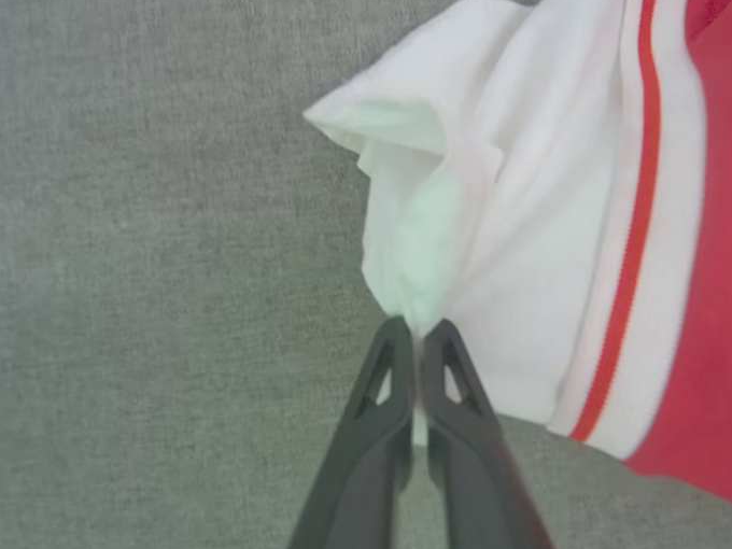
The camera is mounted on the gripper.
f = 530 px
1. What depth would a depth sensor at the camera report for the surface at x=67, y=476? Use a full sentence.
The range from the camera to the surface at x=67, y=476 is 173 millimetres.
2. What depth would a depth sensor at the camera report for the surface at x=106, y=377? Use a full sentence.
The range from the camera to the surface at x=106, y=377 is 173 millimetres.
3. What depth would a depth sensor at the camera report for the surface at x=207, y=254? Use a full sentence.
The range from the camera to the surface at x=207, y=254 is 172 millimetres.
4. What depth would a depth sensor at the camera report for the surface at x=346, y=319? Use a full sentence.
The range from the camera to the surface at x=346, y=319 is 163 millimetres.
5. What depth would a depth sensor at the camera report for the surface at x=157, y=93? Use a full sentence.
The range from the camera to the surface at x=157, y=93 is 181 millimetres.
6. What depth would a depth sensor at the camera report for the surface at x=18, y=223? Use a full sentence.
The range from the camera to the surface at x=18, y=223 is 184 millimetres.
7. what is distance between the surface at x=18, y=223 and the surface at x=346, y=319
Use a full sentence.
A straight line from the surface at x=18, y=223 to the surface at x=346, y=319 would be 114 millimetres long.
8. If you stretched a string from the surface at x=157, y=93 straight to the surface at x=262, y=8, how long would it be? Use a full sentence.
The actual distance between the surface at x=157, y=93 and the surface at x=262, y=8 is close to 45 millimetres.
